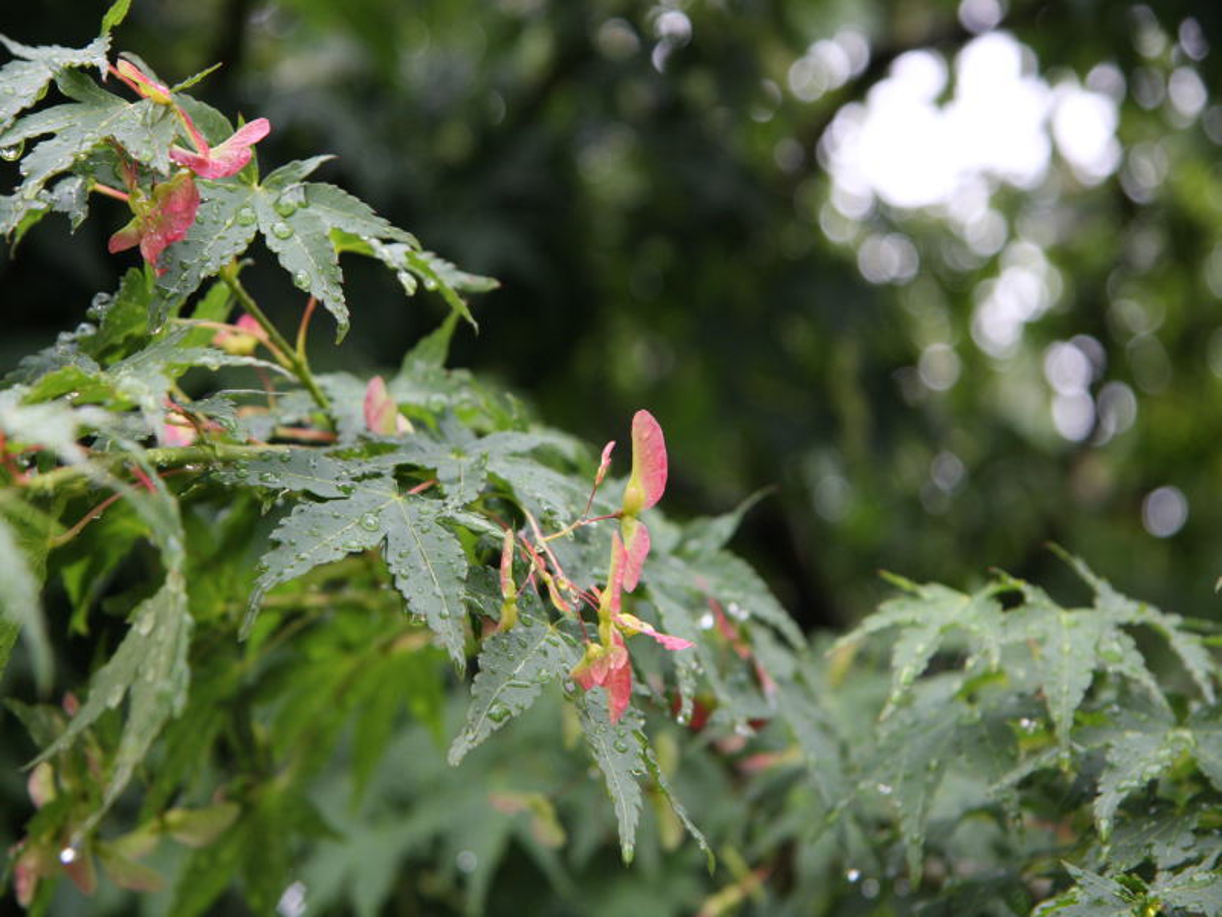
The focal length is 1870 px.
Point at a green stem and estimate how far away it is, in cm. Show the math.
Location: (147, 456)
Edge pixels: (22, 489), (287, 447)
Apparent size = √((287 − 22)² + (489 − 447)²) = 268 px
Real size ≈ 4.3 cm
Distance = focal length × real size ÷ apparent size = 1870 × 4.3 ÷ 268 = 30.0 cm
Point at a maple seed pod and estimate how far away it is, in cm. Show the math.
Location: (645, 465)
Edge pixels: (640, 511), (649, 413)
Apparent size = √((649 − 640)² + (511 − 413)²) = 98 px
Real size ≈ 1.6 cm
Distance = focal length × real size ÷ apparent size = 1870 × 1.6 ÷ 98 = 30.5 cm
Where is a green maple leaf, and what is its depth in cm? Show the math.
Location: (283, 233)
Edge pixels: (167, 251), (405, 233)
Apparent size = √((405 − 167)² + (251 − 233)²) = 239 px
Real size ≈ 4.0 cm
Distance = focal length × real size ÷ apparent size = 1870 × 4.0 ÷ 239 = 31.3 cm
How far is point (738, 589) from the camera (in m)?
0.375
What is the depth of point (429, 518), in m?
0.305
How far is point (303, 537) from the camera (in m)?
0.297
